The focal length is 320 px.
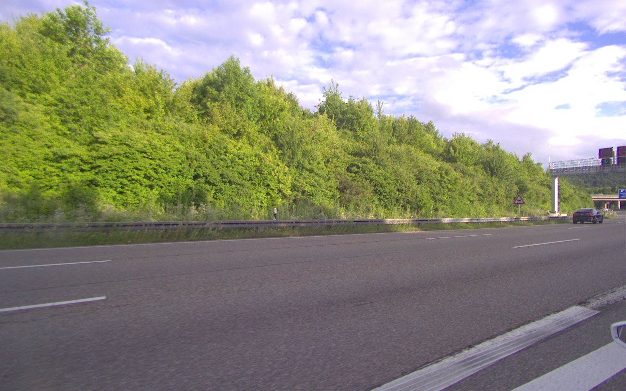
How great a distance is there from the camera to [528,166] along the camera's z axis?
75.5 m

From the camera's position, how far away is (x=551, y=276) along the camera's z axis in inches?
254

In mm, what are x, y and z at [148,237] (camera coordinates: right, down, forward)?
(-6325, 1437, 12193)

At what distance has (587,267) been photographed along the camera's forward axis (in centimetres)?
739

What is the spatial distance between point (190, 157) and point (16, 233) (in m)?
9.85

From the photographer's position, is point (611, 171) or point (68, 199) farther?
point (611, 171)

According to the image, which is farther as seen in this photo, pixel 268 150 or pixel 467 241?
pixel 268 150

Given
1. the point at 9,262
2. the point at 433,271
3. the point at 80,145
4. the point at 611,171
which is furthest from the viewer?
the point at 611,171

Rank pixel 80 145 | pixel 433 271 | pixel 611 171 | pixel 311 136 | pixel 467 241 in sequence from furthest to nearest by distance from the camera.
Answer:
1. pixel 611 171
2. pixel 311 136
3. pixel 80 145
4. pixel 467 241
5. pixel 433 271

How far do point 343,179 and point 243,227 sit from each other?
12.4 meters

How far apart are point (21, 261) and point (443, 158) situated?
130 ft

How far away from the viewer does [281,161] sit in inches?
877

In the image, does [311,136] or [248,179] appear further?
[311,136]

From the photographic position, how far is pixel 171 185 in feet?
58.8

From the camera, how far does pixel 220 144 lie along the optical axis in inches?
839

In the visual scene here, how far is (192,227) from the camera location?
1336cm

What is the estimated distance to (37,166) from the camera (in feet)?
53.1

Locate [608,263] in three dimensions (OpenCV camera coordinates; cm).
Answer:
(735, 157, 804)

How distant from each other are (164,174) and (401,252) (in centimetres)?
1450

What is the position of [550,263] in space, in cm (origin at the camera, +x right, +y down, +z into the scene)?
(573, 153, 781)

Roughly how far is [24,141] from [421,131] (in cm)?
4297

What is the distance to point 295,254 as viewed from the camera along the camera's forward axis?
8.69m

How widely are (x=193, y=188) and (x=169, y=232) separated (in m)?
6.21
